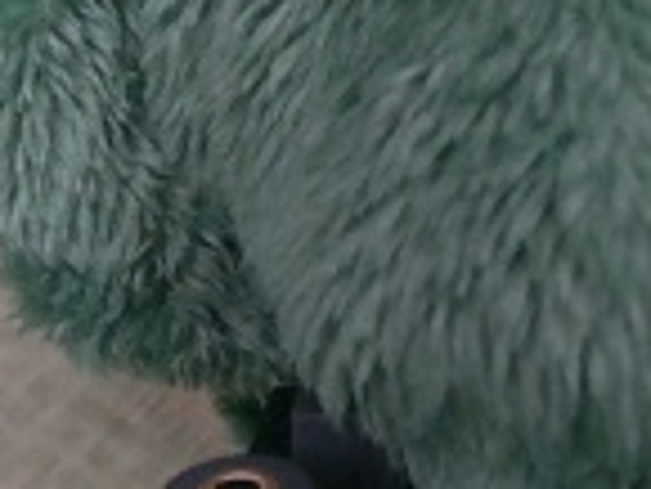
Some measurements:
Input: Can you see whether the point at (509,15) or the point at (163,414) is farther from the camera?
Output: the point at (163,414)
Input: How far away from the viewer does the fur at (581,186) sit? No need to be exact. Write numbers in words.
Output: six centimetres
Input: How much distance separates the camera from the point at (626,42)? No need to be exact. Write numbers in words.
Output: six centimetres
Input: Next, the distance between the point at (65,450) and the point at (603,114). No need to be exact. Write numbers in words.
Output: twenty-five centimetres
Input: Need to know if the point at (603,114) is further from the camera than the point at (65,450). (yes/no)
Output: no
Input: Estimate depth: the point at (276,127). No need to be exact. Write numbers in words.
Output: seven centimetres
